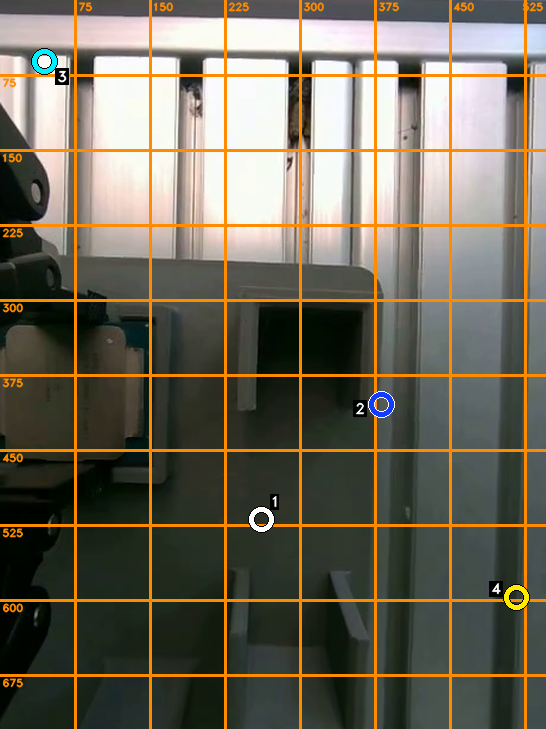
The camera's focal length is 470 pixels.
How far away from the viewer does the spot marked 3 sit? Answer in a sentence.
It's about 169 millimetres away.
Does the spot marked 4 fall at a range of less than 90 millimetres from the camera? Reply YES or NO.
NO
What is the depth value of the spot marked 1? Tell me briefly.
Roughly 163 millimetres from the viewpoint.
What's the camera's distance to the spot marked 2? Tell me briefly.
Somewhere near 171 millimetres.
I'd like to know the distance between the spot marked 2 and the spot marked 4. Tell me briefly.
~88 millimetres
